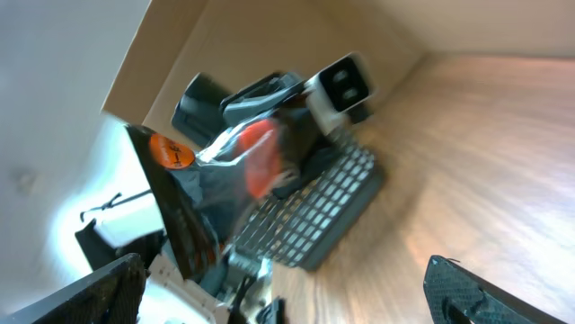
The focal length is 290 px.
(1) Compute the depth of the spot at pixel [552, 299] in camera coordinates.
a: 196 mm b: 303 mm
Solution: b
(2) Compute the depth of the spot at pixel [185, 124] in camera coordinates.
a: 476 mm b: 330 mm
Solution: b
(3) Compute the depth of the spot at pixel [195, 124] in camera coordinates.
a: 212 mm b: 764 mm c: 325 mm d: 498 mm
Solution: c
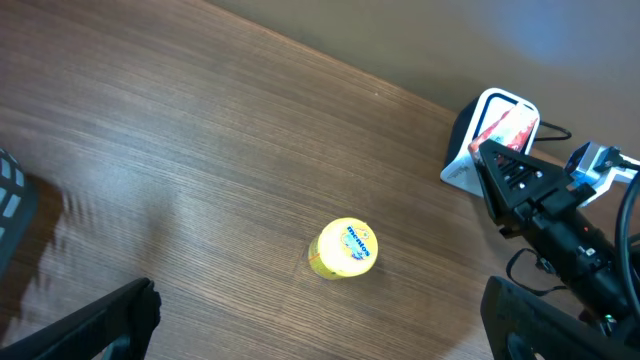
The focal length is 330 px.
(4) Compute the depth of the spot at pixel [252, 146] in camera coordinates.
a: 266 mm b: 167 mm c: 104 mm d: 426 mm
Solution: d
(5) Compute the depth of the spot at pixel [540, 337] in camera coordinates.
a: 70 mm b: 33 mm
Solution: a
(6) Compute the depth of the spot at pixel [114, 54] in camera coordinates.
a: 649 mm b: 433 mm
Solution: b
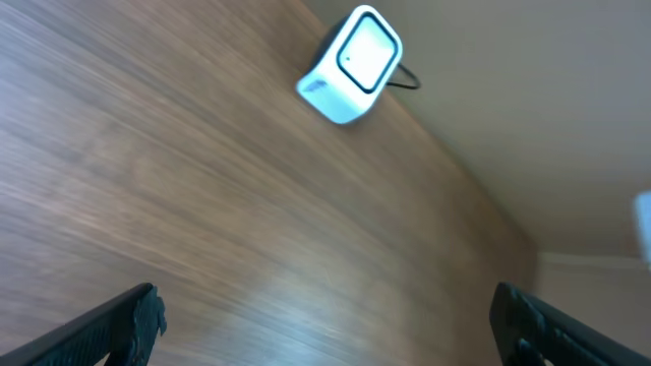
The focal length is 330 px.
(7) Compute the depth of the spot at pixel [404, 24] in camera coordinates.
a: 271 mm b: 457 mm
Solution: b
(8) Compute the depth of the spot at pixel [240, 17] in camera coordinates.
a: 396 mm b: 786 mm
Solution: a
(9) Compute the depth of the spot at pixel [260, 179] in camera coordinates.
a: 388 mm b: 198 mm
Solution: a
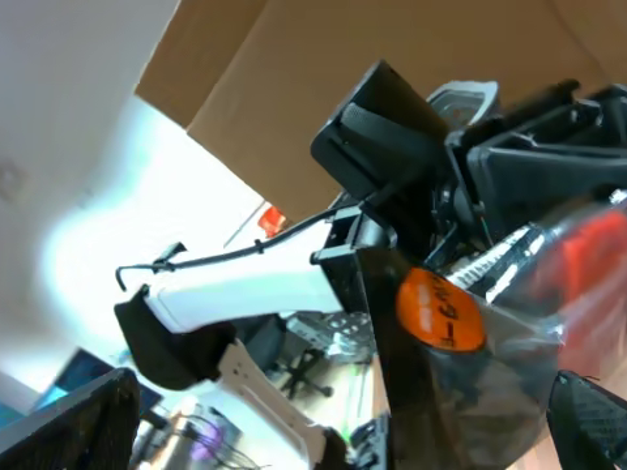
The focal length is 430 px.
(10) Compute the depth of the spot at pixel [85, 98] in camera coordinates.
a: 4259 mm b: 1540 mm c: 2561 mm
Solution: c
(11) Compute the depth of the spot at pixel [112, 200] in camera coordinates.
a: 1563 mm b: 2916 mm c: 5439 mm d: 838 mm
Solution: b
(12) Compute the depth of the spot at pixel [90, 246] in camera coordinates.
a: 7183 mm b: 2041 mm c: 4723 mm d: 3105 mm
Solution: d
